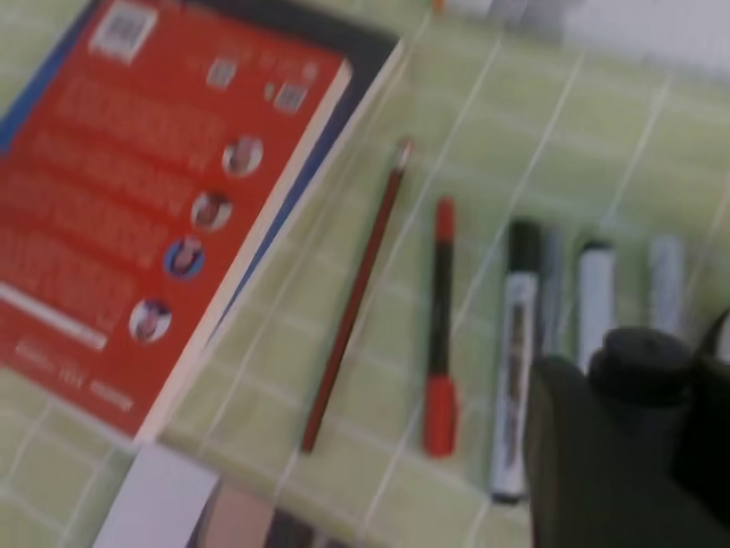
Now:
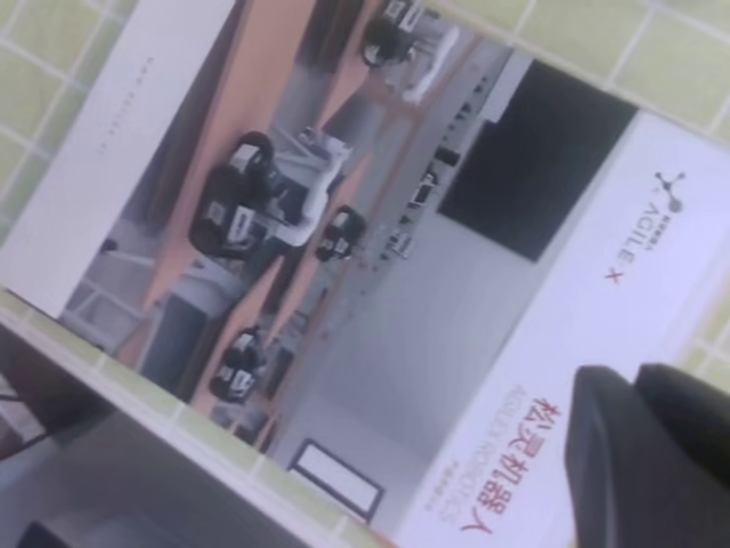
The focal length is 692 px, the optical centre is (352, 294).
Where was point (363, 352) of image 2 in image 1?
out of view
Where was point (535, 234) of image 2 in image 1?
out of view
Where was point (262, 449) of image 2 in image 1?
out of view
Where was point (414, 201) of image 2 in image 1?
out of view
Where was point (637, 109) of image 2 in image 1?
out of view
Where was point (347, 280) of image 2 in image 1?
out of view
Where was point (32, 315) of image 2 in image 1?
out of view
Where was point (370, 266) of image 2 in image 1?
out of view
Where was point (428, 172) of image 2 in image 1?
out of view
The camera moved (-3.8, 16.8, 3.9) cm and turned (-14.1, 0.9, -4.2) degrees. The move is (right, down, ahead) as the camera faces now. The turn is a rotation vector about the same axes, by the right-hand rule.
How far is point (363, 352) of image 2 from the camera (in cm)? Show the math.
Match in image 1: out of view, so can't triangulate
Depth by eye ≈ 31.2 cm
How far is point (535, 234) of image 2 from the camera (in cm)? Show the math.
Match in image 1: out of view, so can't triangulate
Depth by eye ≈ 29.6 cm
